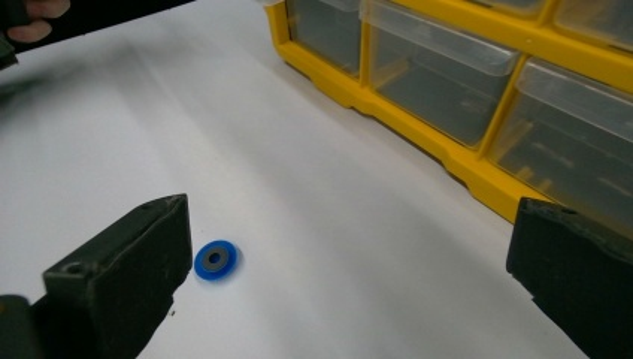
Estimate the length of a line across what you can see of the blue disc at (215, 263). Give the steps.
True size ≈ 2.6 cm
Edge pixels: (215, 241), (215, 278)
Size in the image = 278 - 241 = 37 px
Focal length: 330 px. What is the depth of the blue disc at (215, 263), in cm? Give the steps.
Depth = focal length × true size / size in the image = 330 × 2.6 / 37 = 23.2 cm
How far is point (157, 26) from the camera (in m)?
0.466
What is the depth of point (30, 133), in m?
0.324
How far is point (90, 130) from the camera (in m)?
0.321
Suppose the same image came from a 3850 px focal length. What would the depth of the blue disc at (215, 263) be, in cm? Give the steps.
Depth = focal length × true size / size in the image = 3850 × 2.6 / 37 = 270.5 cm
